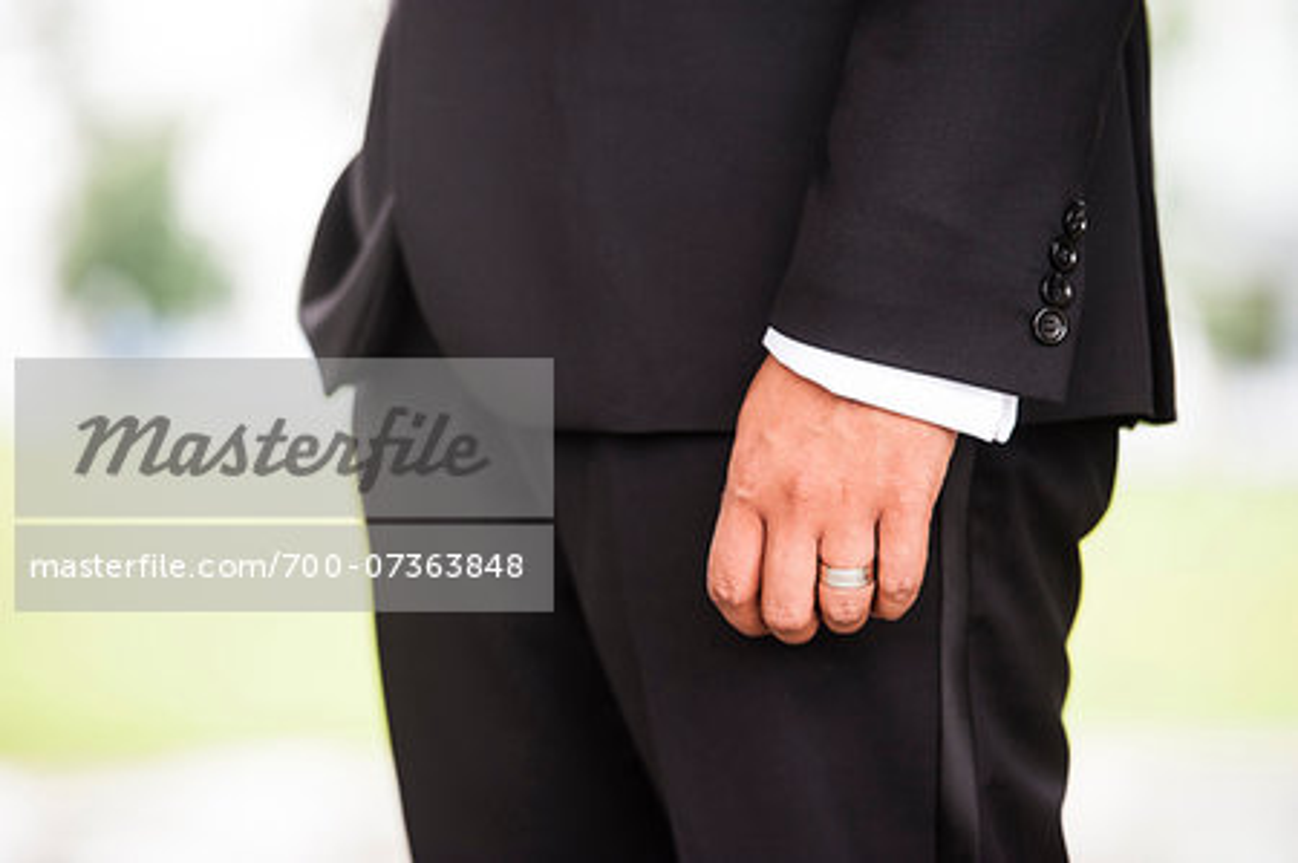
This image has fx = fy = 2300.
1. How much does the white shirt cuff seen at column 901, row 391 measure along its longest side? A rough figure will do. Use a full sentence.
The object referred to as the white shirt cuff seen at column 901, row 391 is roughly 11 cm long.
